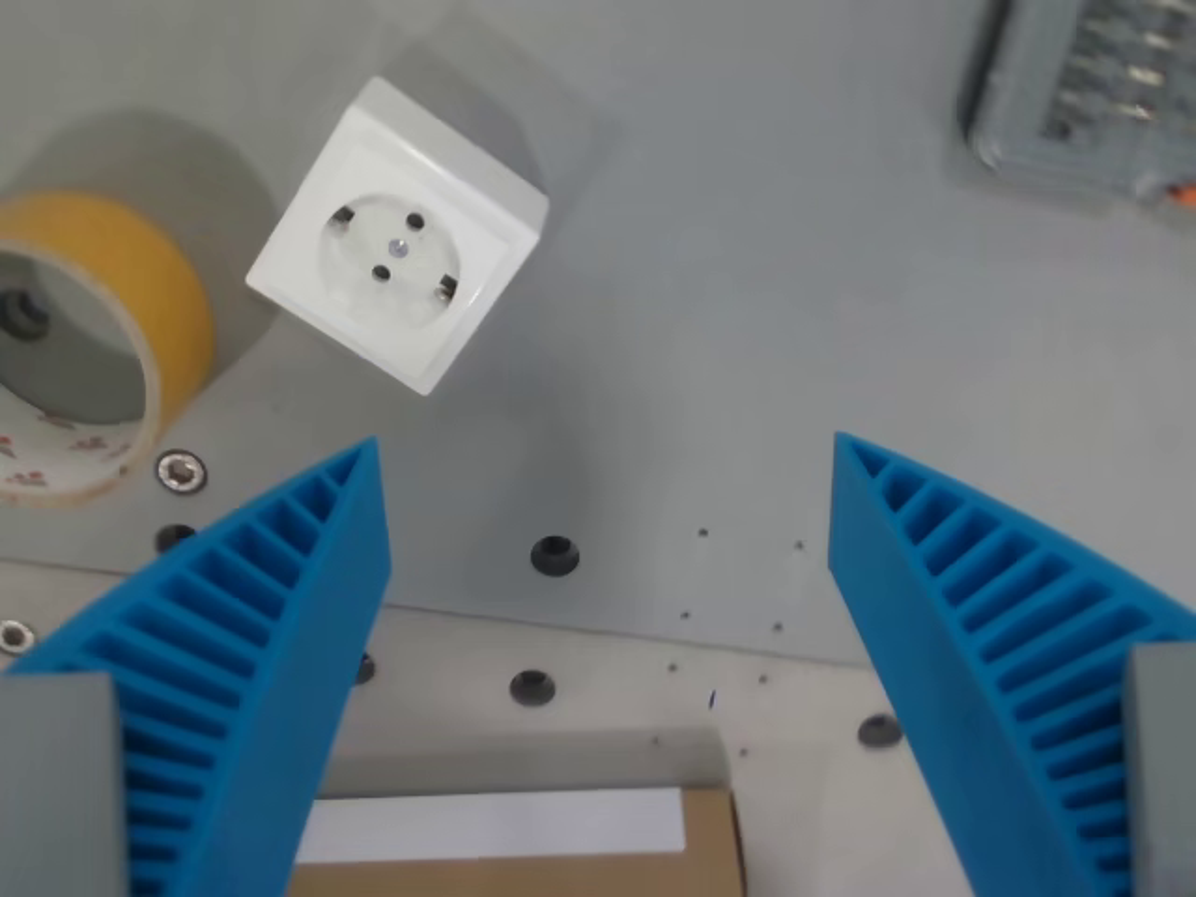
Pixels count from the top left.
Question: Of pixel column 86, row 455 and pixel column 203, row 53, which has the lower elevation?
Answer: Pixel column 203, row 53.

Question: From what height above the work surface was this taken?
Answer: About 36.1 centimeters.

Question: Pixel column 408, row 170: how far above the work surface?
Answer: About 4.8 centimeters.

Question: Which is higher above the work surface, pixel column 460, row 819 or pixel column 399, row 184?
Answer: Pixel column 399, row 184.

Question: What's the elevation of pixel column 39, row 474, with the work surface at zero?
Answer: About 4.2 centimeters.

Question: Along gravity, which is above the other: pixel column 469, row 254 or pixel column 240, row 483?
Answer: Pixel column 469, row 254.

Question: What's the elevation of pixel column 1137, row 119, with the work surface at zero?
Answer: About 1.6 centimeters.

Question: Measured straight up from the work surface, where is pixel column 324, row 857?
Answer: About 3.7 centimeters.

